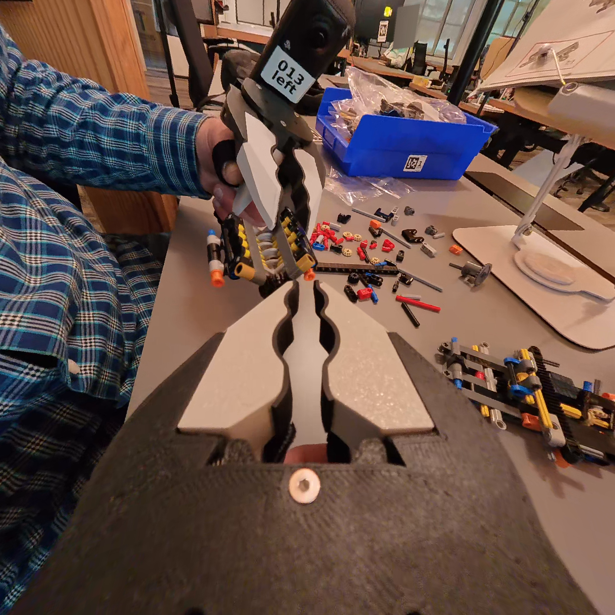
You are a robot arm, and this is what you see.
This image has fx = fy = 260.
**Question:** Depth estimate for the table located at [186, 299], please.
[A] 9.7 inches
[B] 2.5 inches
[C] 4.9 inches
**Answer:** [A]

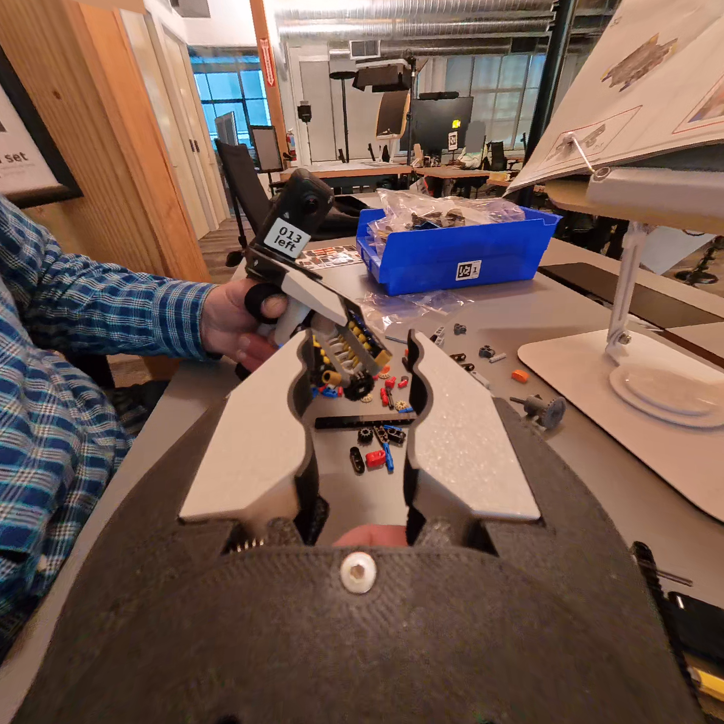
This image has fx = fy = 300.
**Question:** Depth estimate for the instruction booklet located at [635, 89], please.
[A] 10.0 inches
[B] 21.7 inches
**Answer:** [A]

